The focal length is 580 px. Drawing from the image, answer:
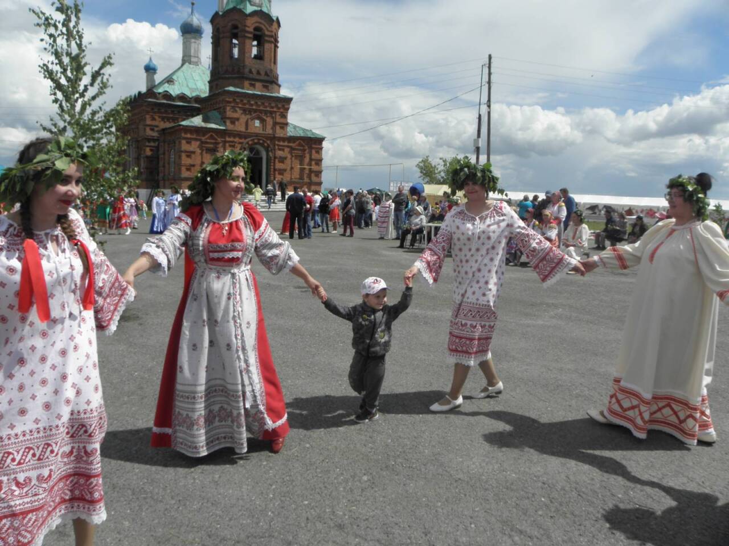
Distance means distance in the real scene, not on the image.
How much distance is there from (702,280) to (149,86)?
66780 mm

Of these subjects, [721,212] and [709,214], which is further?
[721,212]

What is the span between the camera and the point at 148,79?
62750mm

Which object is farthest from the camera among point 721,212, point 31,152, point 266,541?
point 721,212

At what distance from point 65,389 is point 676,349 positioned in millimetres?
4203

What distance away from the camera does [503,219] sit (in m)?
4.82

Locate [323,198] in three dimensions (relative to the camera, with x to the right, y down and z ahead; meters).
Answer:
(-1.77, -3.18, 24.77)

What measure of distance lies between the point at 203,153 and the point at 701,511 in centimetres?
4580

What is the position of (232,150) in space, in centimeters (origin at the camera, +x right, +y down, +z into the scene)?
(-94, -88, 415)

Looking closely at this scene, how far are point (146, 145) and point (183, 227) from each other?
50.1 meters

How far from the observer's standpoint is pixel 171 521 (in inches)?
127

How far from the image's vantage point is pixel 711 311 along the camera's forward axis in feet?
14.5

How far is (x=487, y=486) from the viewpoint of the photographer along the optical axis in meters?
3.67

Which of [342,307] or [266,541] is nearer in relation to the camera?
[266,541]

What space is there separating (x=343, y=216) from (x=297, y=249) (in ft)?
21.3

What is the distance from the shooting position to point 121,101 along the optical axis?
7496 millimetres

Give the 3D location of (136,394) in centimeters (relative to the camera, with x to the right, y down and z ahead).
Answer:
(-204, 109, 517)

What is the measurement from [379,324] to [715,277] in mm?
2479

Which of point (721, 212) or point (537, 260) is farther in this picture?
point (721, 212)

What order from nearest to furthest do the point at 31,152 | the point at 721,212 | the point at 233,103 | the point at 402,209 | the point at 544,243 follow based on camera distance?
the point at 31,152, the point at 544,243, the point at 721,212, the point at 402,209, the point at 233,103

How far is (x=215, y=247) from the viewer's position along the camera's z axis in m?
3.76

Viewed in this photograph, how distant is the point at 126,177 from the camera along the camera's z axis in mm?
7758

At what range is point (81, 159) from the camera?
8.66 feet
